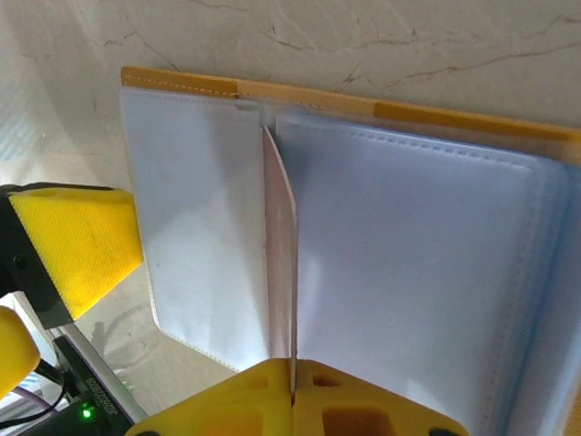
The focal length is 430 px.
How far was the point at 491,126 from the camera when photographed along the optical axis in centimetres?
7.4

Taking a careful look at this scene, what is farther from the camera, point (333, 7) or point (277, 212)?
point (277, 212)

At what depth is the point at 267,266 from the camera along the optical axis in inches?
4.89

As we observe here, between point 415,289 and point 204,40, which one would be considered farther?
point 204,40

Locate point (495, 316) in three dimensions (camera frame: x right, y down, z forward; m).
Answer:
(0.038, 0.018, 0.080)

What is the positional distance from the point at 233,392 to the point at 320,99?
6.4cm

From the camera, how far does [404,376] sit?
0.099 m

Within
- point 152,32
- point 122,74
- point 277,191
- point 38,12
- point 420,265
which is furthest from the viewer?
point 38,12

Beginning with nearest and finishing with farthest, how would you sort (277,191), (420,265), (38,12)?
1. (420,265)
2. (277,191)
3. (38,12)

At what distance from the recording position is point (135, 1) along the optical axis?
14.1 cm

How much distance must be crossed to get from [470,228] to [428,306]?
0.78 inches

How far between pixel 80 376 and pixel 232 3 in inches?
13.51

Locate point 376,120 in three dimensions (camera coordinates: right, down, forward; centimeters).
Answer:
(1.8, -2.0, 8.9)

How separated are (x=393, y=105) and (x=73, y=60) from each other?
0.166 meters

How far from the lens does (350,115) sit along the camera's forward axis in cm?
9.4

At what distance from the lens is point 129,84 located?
0.159 m

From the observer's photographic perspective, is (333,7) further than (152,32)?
No

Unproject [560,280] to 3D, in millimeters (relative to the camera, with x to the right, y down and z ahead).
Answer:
(45, 10, 72)

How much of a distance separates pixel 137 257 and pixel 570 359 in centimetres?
14.6

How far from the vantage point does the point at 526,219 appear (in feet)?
0.234

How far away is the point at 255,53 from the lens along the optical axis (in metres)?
0.109

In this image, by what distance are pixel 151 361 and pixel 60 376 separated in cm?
19.3

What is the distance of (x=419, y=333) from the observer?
9.2 centimetres
